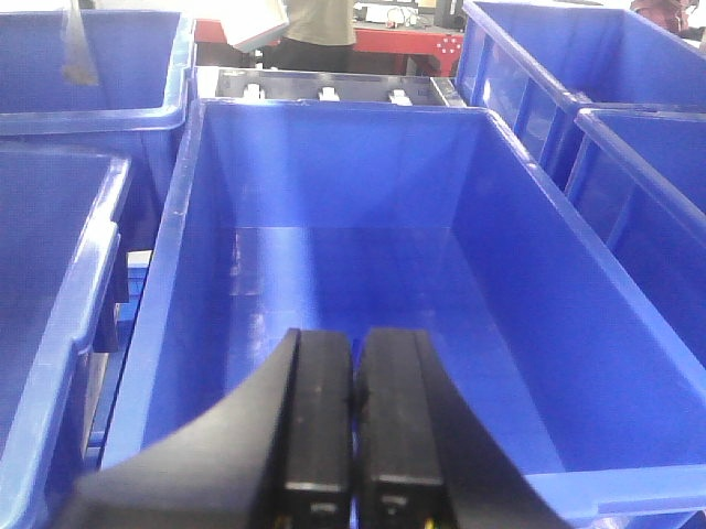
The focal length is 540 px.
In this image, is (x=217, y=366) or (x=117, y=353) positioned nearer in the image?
(x=117, y=353)

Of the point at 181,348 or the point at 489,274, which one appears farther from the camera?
the point at 489,274

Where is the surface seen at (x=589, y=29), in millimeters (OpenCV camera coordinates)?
(504, -429, 1101)

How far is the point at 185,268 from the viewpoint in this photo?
40.7cm

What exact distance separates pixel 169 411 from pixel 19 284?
0.306m

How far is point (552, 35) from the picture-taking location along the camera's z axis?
1096mm

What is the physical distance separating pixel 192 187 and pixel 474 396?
12.56 inches

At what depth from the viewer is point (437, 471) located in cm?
7.4

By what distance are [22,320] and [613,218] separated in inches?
24.08

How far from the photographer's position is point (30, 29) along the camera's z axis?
0.742 m

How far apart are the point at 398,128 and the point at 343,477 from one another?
1.917 feet

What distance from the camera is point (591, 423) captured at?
42.2cm

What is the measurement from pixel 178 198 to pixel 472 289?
1.170 feet

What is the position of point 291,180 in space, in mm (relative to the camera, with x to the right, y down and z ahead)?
(-57, -75, 658)

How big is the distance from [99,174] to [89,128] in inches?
1.70

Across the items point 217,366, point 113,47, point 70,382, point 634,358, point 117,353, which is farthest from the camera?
point 113,47

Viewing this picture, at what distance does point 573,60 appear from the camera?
112.9 cm

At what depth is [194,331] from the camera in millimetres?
435

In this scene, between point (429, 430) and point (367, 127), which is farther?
point (367, 127)

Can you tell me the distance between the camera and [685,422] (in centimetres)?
33.1

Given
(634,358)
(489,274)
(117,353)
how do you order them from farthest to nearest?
1. (489,274)
2. (117,353)
3. (634,358)

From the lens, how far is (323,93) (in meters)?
1.072

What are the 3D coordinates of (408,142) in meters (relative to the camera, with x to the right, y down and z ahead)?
(0.083, -0.119, 0.647)
